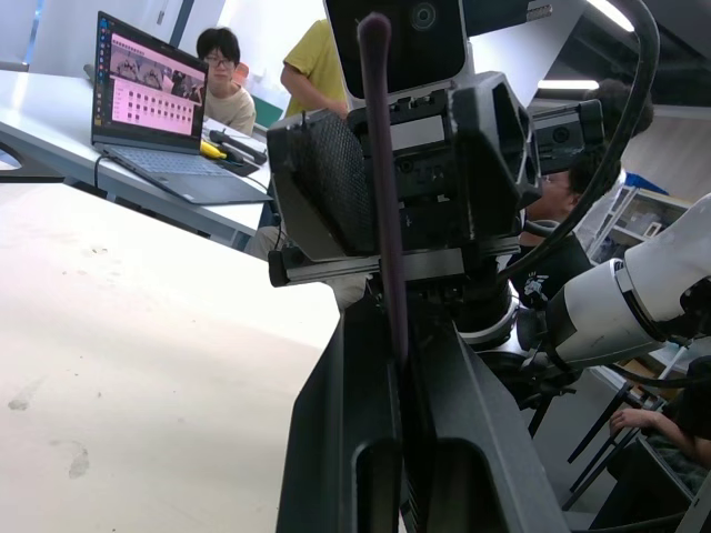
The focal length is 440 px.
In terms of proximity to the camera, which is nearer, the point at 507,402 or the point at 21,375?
the point at 507,402

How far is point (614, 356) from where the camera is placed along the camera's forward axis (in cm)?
27.4

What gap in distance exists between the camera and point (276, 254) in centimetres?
14.3

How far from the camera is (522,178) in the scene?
0.355 ft

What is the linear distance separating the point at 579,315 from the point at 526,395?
2.86 inches

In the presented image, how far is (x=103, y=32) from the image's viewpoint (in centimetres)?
81.3

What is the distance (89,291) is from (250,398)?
0.170m

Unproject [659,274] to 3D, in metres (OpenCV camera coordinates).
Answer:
(0.177, 0.006, 0.247)

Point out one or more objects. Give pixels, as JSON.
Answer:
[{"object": "purple strap", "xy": [381, 190]}]

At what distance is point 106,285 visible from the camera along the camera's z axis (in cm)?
39.2

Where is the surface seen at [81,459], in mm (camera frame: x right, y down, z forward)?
(-148, 106, 234)

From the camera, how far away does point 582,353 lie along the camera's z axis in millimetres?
286

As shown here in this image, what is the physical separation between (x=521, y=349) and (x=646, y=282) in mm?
92

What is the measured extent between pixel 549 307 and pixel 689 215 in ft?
0.353

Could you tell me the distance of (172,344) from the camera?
1.181ft

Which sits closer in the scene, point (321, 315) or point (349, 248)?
point (349, 248)

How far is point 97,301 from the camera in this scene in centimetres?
36.6

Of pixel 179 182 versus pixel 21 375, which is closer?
pixel 21 375
